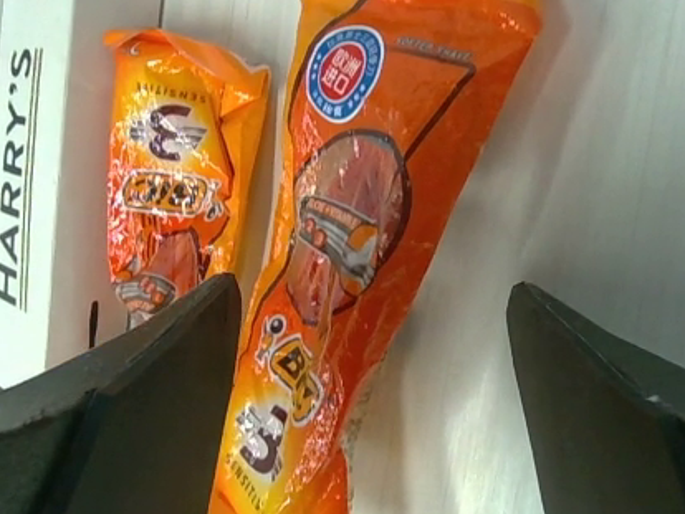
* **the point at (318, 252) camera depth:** 146 mm.
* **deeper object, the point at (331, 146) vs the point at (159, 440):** The point at (331, 146).
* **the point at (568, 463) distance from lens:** 101 mm.
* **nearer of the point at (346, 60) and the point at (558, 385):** The point at (558, 385).
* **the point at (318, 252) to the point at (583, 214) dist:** 59 mm.
